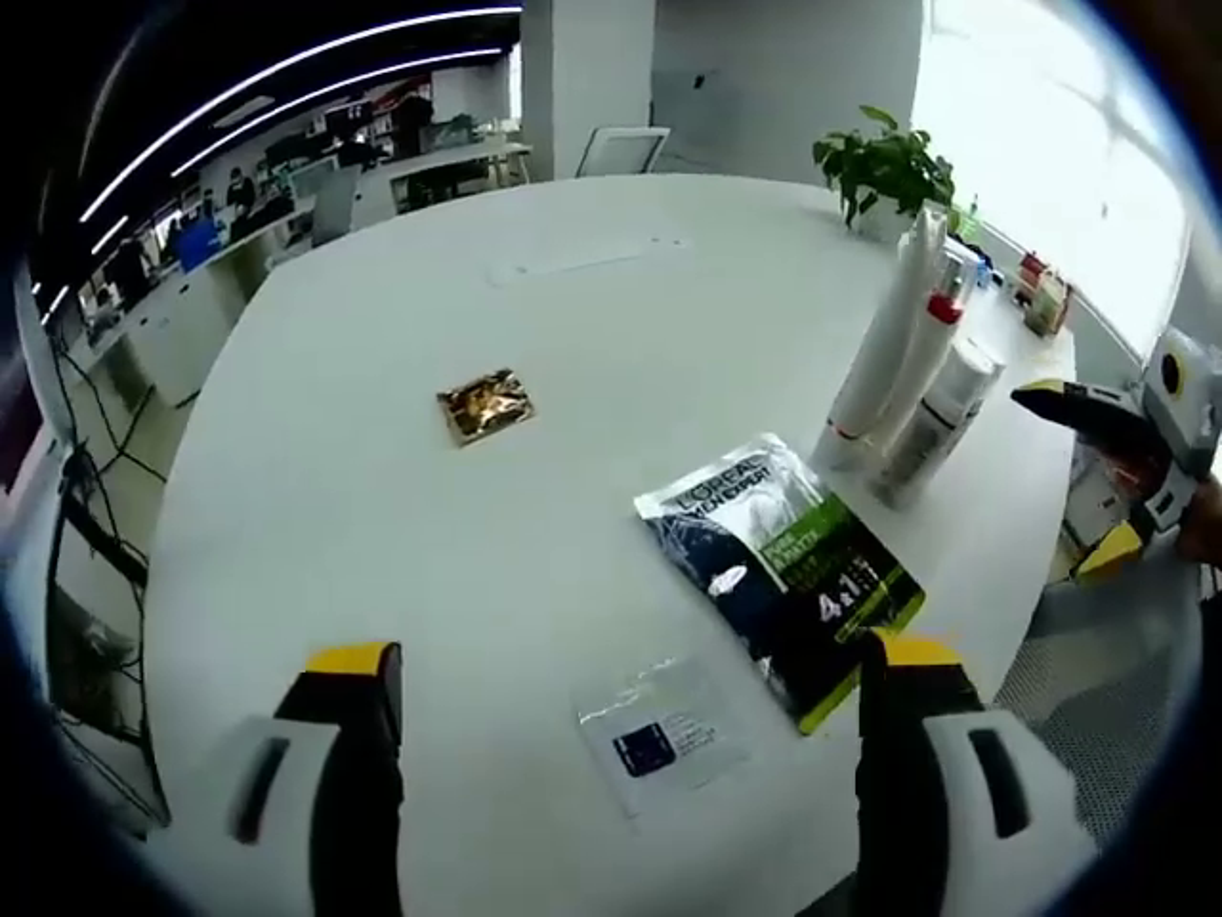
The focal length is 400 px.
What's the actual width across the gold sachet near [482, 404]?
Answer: 6.2 cm
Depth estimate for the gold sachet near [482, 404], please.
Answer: 28.9 cm
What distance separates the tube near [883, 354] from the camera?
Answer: 18.2 cm
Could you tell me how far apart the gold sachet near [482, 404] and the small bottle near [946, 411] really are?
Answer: 31.0 cm
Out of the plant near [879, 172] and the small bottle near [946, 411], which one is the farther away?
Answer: The plant
